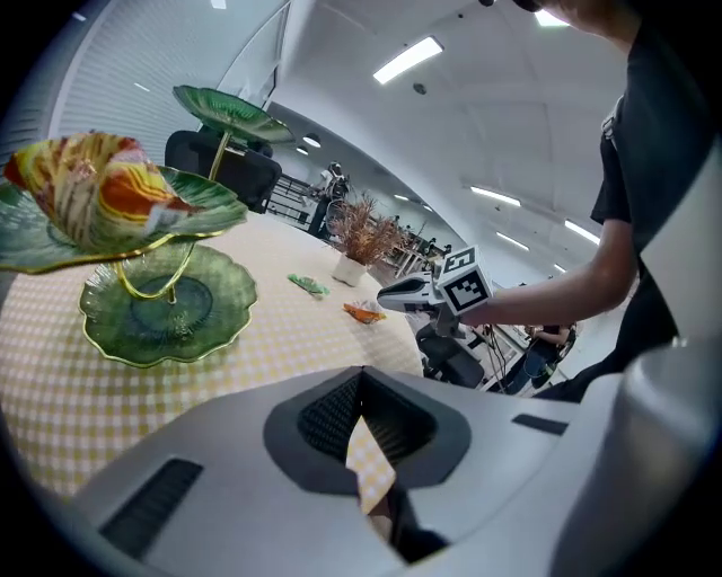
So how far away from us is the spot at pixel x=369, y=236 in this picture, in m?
0.45 m

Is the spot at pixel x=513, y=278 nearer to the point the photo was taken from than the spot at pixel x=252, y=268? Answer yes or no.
No

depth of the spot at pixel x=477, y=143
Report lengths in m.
2.46 m

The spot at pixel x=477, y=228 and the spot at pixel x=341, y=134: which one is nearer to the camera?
The spot at pixel x=341, y=134

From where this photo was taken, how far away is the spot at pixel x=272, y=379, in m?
0.19 m

